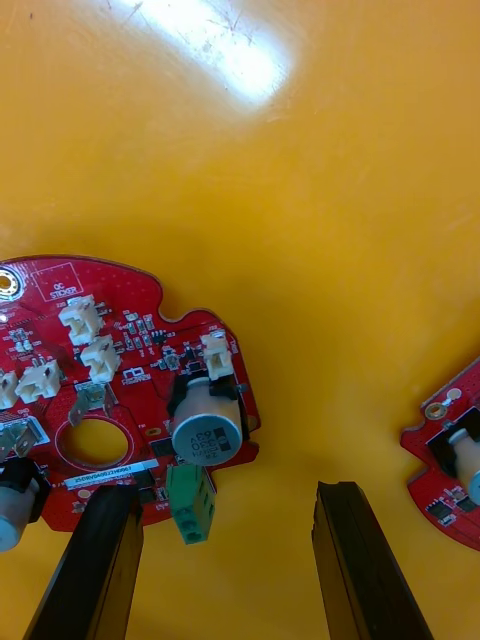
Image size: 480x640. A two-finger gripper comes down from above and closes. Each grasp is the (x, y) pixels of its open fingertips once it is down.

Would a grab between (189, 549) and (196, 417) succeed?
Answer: No

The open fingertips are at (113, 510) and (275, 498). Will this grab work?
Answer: Yes

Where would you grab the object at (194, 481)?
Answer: [[143, 503], [244, 479]]

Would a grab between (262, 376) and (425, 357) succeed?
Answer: No

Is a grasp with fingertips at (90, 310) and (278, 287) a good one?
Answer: No

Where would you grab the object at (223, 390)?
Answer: [[120, 398], [281, 380]]

